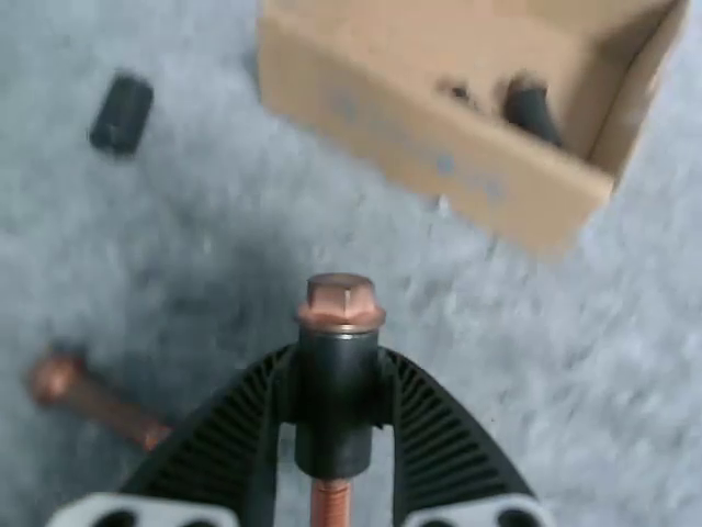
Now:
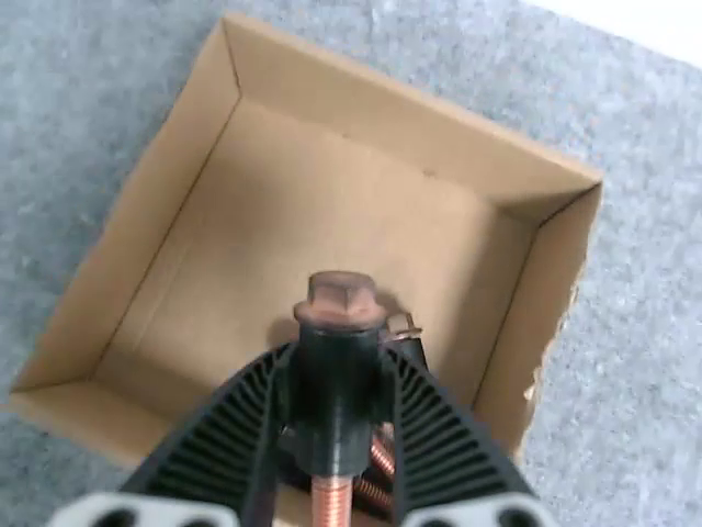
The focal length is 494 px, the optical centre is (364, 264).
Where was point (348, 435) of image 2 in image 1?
moved
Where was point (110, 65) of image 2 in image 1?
out of view
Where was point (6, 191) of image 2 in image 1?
out of view
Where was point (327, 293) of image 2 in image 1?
moved
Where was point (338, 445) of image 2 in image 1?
moved
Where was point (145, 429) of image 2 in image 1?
[329, 99]
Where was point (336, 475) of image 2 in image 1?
moved
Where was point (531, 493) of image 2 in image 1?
on the gripper
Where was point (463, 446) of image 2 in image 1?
on the gripper
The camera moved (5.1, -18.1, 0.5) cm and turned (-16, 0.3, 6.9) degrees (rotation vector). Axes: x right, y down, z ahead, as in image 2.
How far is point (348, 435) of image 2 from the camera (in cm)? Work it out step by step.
Same point in image 1: it moved, so can't triangulate
Estimated depth: about 11.5 cm
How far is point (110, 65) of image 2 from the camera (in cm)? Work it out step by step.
Same point in image 1: out of view, so can't triangulate
Estimated depth: about 23.7 cm
